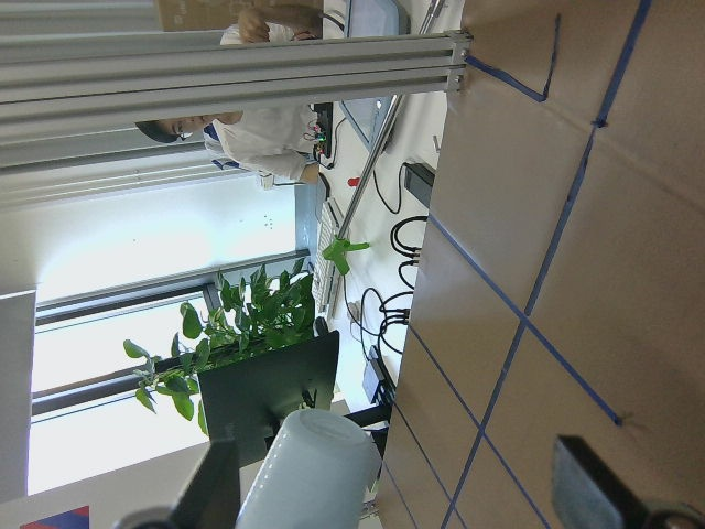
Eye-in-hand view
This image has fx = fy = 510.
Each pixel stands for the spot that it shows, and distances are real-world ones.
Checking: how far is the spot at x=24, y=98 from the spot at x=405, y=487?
40.3 inches
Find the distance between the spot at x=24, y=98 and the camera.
18.0 inches
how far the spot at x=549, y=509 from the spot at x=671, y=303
14.3 inches
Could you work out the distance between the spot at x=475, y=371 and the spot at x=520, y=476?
6.0 inches
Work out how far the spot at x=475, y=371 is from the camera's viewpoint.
30.1 inches
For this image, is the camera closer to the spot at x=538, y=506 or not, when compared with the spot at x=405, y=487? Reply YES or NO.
YES
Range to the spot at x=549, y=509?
26.2 inches
